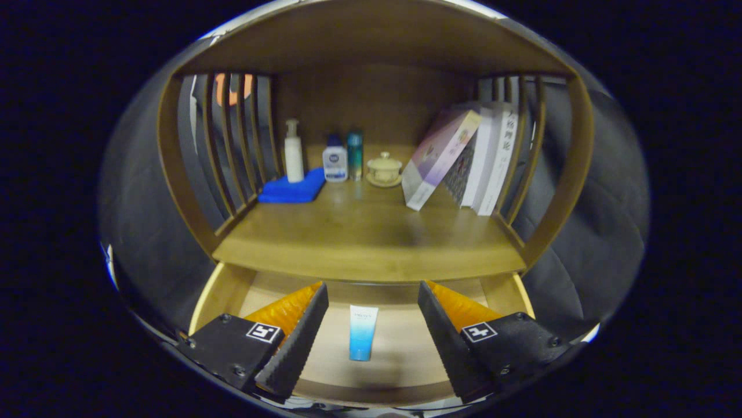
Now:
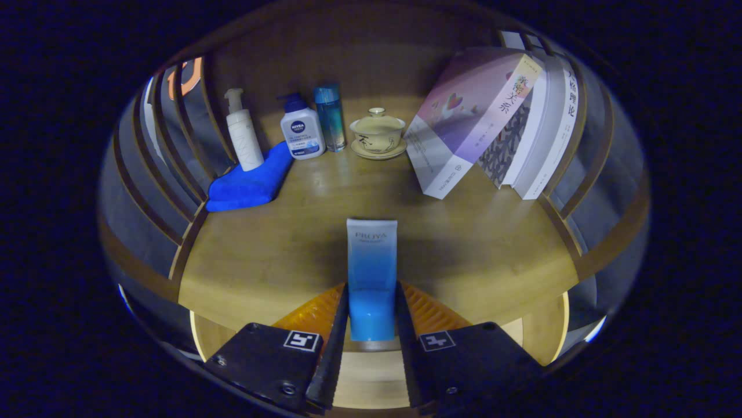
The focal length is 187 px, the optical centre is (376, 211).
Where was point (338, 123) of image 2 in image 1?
[359, 161]
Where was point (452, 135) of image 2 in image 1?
[424, 170]
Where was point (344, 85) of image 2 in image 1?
[366, 133]
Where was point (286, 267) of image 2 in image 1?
[316, 234]
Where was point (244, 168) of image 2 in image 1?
[289, 180]
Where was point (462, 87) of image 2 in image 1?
[435, 140]
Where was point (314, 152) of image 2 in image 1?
[341, 178]
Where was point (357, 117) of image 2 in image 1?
[372, 157]
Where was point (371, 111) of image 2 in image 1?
[381, 154]
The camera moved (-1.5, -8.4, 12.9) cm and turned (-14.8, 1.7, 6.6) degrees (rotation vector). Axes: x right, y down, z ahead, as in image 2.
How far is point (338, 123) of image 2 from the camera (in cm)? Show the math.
Match in image 1: (359, 161)
Lens distortion: too large to triangulate
Estimated depth ~ 26.9 cm
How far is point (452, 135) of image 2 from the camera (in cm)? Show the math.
Match in image 1: (424, 170)
Lens distortion: too large to triangulate
Estimated depth ~ 16.9 cm
